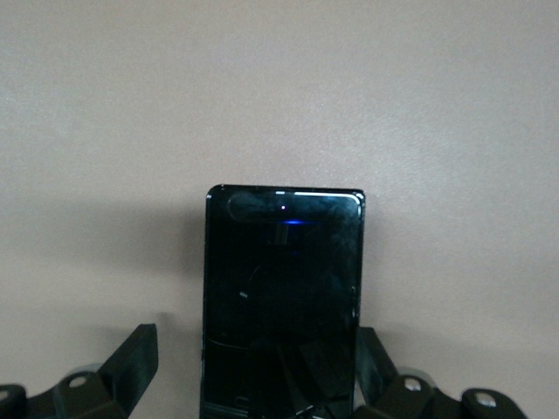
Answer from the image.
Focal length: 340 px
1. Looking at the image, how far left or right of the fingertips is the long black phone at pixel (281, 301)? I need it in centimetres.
1.1 centimetres to the right
